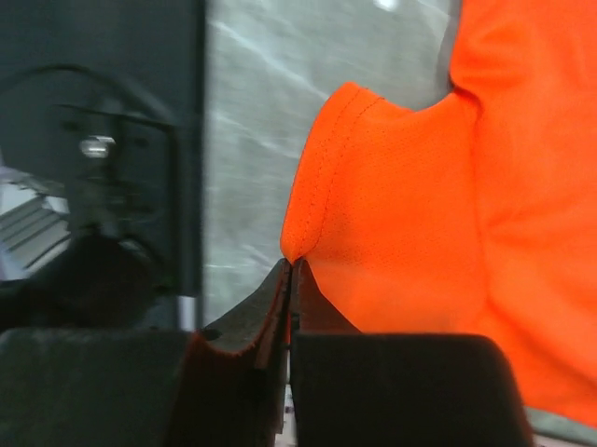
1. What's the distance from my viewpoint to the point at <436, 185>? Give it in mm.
About 167 millimeters.
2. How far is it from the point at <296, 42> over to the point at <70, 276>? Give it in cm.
About 15.8 centimeters.
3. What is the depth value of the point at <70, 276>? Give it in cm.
Roughly 18.3 centimeters.
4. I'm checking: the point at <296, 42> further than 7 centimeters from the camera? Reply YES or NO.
YES.
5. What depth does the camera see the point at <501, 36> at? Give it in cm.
14.2 centimeters, roughly.
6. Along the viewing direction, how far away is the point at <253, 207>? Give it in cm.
I'd say 20.7 centimeters.
